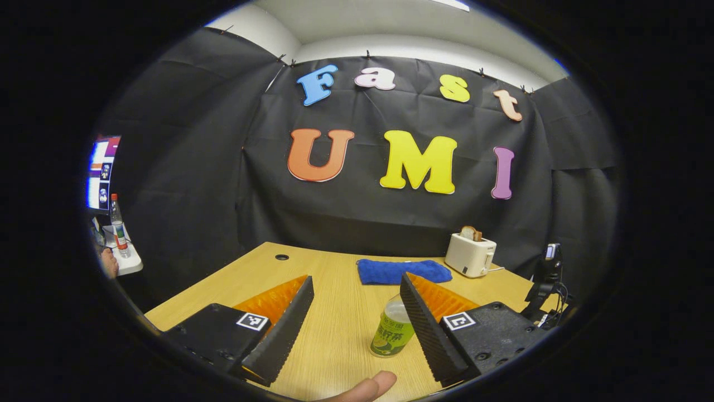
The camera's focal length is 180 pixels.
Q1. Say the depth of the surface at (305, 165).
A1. That's 28.1 in.

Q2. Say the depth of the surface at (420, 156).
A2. That's 26.6 in.

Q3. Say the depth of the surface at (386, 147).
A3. That's 27.1 in.

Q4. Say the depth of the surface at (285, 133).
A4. That's 28.4 in.

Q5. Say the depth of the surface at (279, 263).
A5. That's 20.4 in.

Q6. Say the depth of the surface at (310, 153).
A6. That's 28.1 in.

